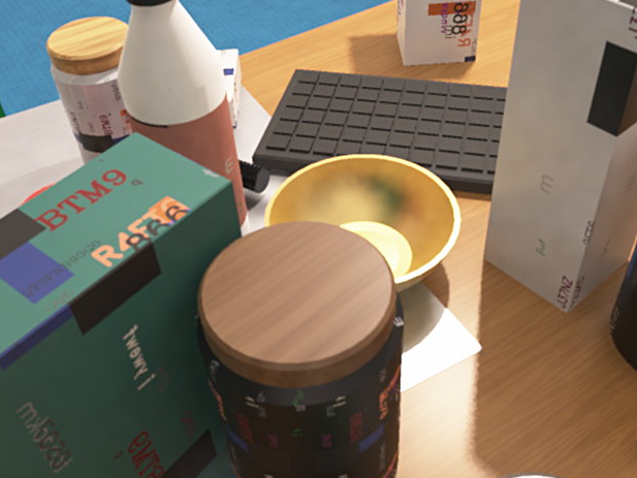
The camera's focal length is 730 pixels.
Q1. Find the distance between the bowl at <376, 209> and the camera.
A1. 20.5 inches

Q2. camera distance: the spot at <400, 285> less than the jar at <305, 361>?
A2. No

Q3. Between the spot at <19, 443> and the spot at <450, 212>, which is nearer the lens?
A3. The spot at <19, 443>

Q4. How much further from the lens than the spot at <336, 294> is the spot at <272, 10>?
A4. 88.6 inches

